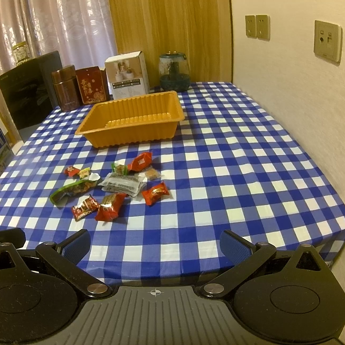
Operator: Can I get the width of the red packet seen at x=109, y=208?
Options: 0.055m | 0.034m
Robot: 0.034m
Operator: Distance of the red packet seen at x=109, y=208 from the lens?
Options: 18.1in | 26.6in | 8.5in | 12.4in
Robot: 12.4in
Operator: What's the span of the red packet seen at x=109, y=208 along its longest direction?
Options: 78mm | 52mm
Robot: 52mm
